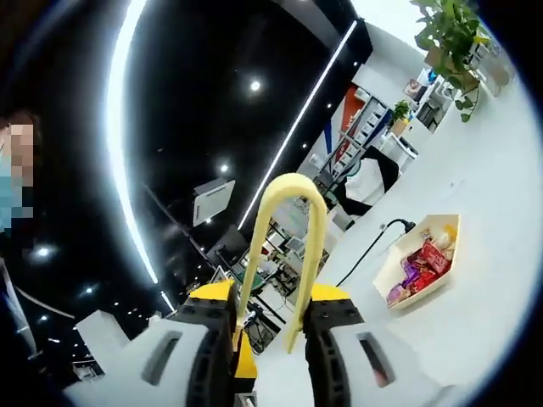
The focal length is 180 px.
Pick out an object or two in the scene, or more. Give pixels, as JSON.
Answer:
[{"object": "black cable", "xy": [363, 256]}, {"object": "container", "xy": [422, 259]}, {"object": "white counter", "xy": [492, 280]}]

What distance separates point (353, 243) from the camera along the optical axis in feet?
2.480

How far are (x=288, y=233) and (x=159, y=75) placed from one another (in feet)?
19.272

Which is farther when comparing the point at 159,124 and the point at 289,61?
the point at 289,61

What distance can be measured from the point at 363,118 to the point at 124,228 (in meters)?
5.898

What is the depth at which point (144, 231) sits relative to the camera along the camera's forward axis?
268.3 centimetres

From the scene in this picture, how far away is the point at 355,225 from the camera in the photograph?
99.4 centimetres

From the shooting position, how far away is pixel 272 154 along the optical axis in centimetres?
424.5

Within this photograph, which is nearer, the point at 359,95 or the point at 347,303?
the point at 347,303

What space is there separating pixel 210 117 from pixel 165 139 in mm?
736

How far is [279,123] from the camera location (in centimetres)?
357.8

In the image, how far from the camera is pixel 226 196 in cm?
349.0

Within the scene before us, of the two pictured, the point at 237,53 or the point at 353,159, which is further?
the point at 353,159

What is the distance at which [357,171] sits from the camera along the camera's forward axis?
106.6cm

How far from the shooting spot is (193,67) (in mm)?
1517

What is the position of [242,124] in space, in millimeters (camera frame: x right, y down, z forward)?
(-479, -1364, 2875)

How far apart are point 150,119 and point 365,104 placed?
4.676 metres

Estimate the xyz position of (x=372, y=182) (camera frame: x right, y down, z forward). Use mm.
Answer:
(644, -123, 977)
